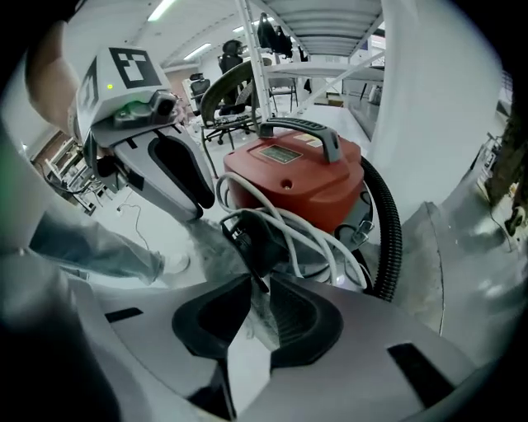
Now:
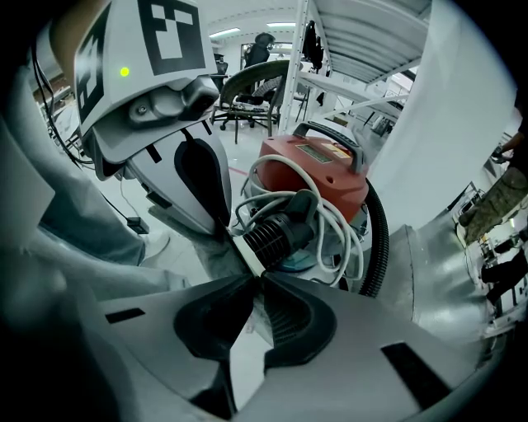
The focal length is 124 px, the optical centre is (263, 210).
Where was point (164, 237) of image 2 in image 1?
[184, 261]
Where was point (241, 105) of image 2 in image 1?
[223, 118]
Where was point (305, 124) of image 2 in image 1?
[265, 124]
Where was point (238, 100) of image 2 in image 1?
[220, 114]
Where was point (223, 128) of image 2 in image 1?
[220, 142]
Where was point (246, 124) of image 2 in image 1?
[241, 132]
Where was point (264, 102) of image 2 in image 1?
[247, 108]
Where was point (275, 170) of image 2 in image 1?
[234, 185]
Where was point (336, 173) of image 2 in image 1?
[300, 172]
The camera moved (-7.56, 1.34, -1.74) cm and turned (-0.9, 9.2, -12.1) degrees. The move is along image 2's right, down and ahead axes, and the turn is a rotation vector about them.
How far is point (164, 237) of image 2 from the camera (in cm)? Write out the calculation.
Match in image 1: (184, 261)
Lens distortion: too large to triangulate
Depth by eye ≈ 51.3 cm
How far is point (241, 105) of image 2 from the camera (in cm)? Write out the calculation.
Match in image 1: (223, 118)
Lens distortion: too large to triangulate
Depth by eye ≈ 55.8 cm
